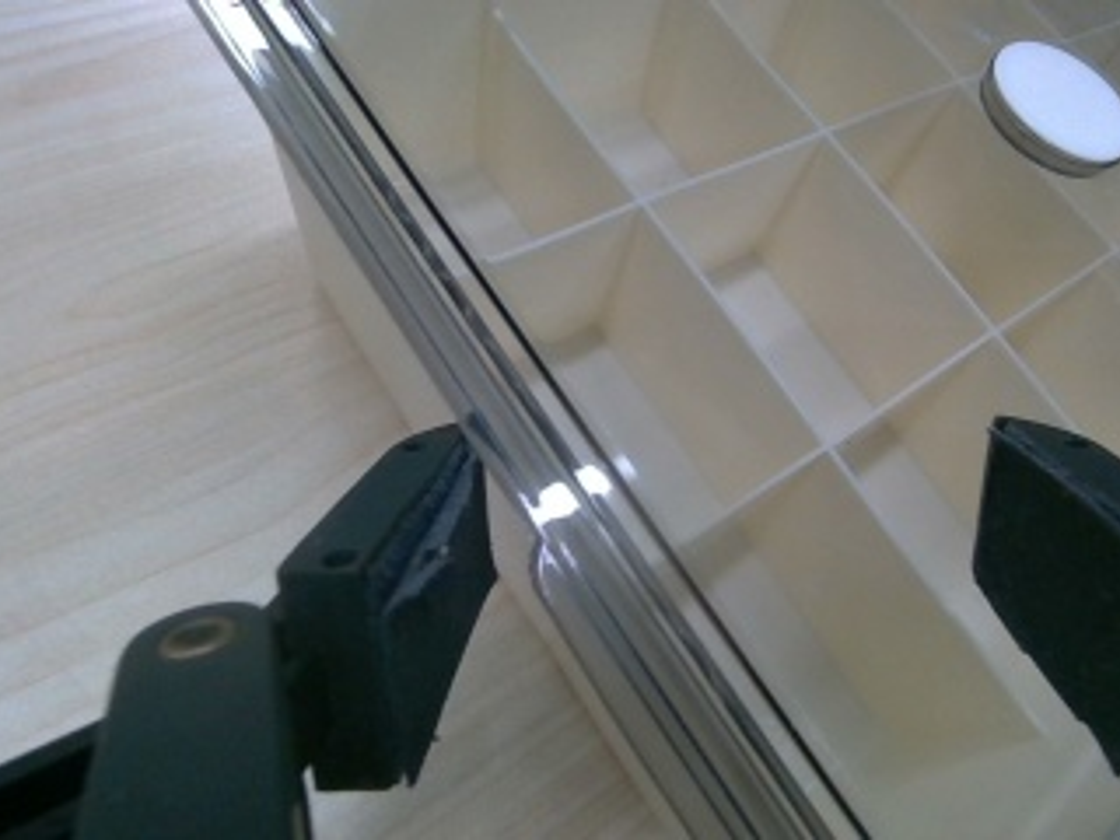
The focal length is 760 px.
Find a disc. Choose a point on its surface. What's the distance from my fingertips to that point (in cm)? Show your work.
Where the fingertips would meet: pixel (723, 470), depth ≈ 11.4 cm
Disc: pixel (1058, 106), depth ≈ 16.2 cm
Forward = object depth − fingertip depth = 16.2 − 11.4 = 4.8 cm
Right of the fingertips ≈ 7.7 cm
Down from the fingertips ≈ -7.5 cm
Total distance = √(forward² + right² + down²) = √(4.8² + 7.7² + (-7.5)²) = 11.8 cm
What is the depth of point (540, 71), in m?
0.168
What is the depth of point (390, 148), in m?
0.090
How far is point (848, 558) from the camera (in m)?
0.155
